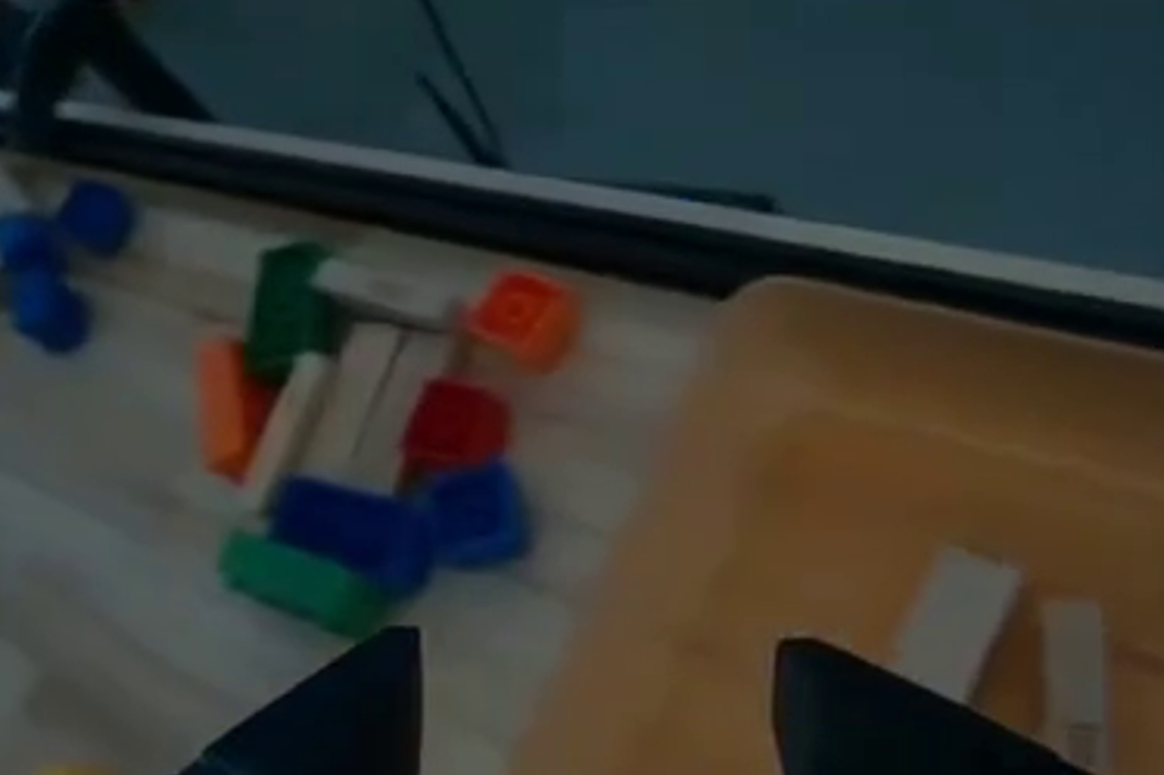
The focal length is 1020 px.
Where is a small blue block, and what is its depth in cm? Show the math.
Location: (474, 499)
Edges: (465, 472), (489, 565)
Size in pixels = √((489 − 465)² + (565 − 472)²) = 96 px
Real size ≈ 3.7 cm
Depth = focal length × real size ÷ size in pixels = 1020 × 3.7 ÷ 96 = 39.3 cm
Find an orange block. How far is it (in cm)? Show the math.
Location: (521, 319)
Edges: (488, 293), (571, 342)
Size in pixels = √((571 − 488)² + (342 − 293)²) = 96 px
Real size ≈ 3.9 cm
Depth = focal length × real size ÷ size in pixels = 1020 × 3.9 ÷ 96 = 41.4 cm
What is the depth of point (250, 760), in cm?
7.4
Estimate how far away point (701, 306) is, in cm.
39.6
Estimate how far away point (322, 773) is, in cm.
7.2
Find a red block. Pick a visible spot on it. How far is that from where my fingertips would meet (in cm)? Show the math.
Where the fingertips would meet: at (613, 668), depth ≈ 10.9 cm
Red block: at (459, 424), depth ≈ 39.2 cm
Ahead = object depth − fingertip depth = 39.2 − 10.9 = 28.3 cm
Right of the fingertips ≈ -3.2 cm
Down from the fingertips ≈ -4.6 cm
Straight-line distance = √(ahead² + right² + down²) = √(28.3² + (-3.2)² + (-4.6)²) = 28.8 cm
